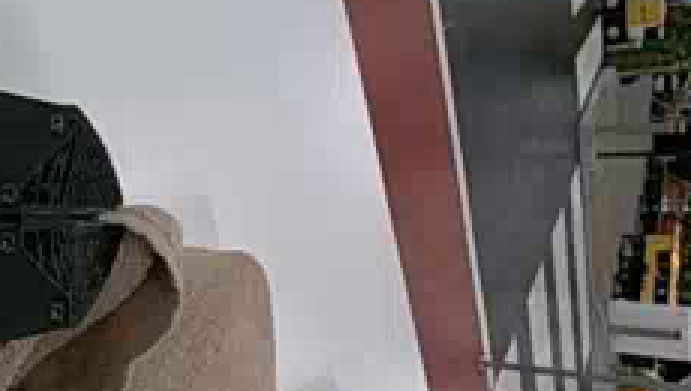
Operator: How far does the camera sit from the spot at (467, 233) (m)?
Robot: 3.381 m
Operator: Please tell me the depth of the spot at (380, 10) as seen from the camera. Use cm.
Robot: 247.4 cm
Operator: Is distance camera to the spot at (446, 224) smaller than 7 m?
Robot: yes
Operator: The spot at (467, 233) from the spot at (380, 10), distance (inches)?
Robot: 53.8 in
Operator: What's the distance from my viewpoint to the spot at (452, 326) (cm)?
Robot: 315.9 cm
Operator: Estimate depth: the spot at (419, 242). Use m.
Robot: 2.802 m
